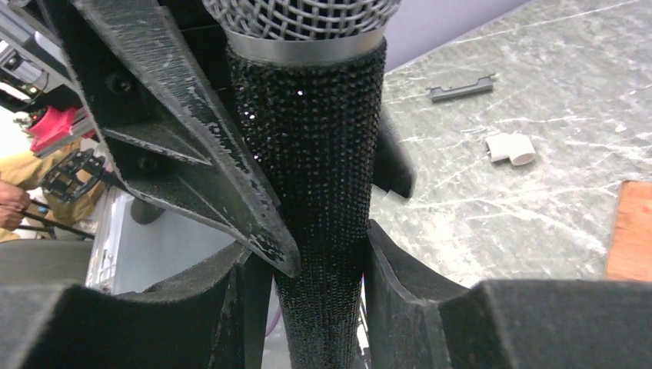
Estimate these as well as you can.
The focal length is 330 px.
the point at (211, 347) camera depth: 0.063 m.
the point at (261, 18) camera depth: 0.067 m.
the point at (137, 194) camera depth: 0.120 m.
